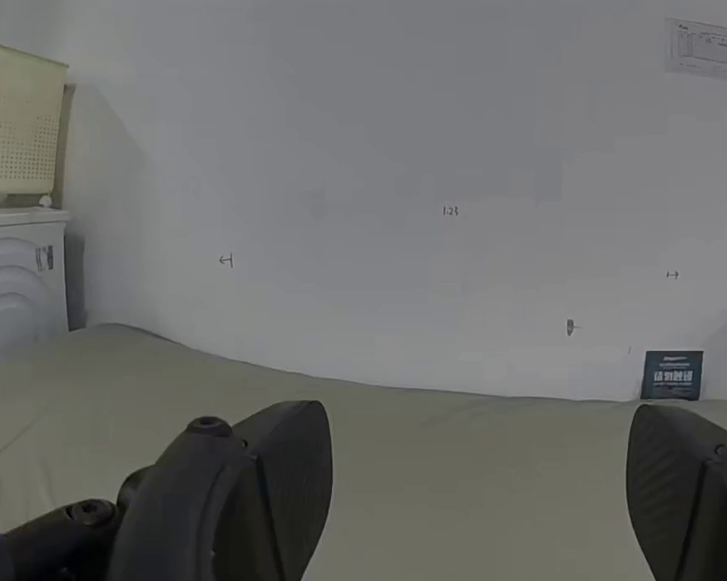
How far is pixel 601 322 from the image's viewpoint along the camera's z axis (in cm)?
112.3

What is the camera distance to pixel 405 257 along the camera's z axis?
123.2 centimetres

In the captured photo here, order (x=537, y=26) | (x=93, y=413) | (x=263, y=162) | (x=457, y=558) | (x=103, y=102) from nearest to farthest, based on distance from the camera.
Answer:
(x=457, y=558), (x=93, y=413), (x=537, y=26), (x=263, y=162), (x=103, y=102)

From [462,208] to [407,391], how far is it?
1.622 ft

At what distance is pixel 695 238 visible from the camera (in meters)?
1.017

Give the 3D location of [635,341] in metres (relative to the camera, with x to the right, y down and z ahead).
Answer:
(0.705, 0.159, 1.107)

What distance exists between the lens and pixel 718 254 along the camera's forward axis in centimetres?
100.6

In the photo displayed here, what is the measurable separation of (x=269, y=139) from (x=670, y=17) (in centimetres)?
118.1

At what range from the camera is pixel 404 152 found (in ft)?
3.898

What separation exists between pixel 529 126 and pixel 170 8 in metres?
1.223

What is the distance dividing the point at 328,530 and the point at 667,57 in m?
1.314

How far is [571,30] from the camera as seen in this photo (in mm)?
1010

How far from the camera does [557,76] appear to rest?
1.045 metres

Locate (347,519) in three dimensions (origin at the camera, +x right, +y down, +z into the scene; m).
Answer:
(-0.040, 0.351, 0.686)

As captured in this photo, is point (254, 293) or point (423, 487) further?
point (254, 293)

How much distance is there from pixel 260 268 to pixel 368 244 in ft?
1.080

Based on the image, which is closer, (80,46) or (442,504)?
(442,504)

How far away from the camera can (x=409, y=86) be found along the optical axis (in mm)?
1156

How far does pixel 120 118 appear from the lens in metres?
1.427

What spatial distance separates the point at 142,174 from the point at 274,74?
0.553m

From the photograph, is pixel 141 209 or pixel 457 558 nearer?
pixel 457 558

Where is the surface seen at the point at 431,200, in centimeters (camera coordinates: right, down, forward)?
(17.2, -23.0, 119.0)

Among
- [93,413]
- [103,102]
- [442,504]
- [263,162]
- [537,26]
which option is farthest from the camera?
[103,102]
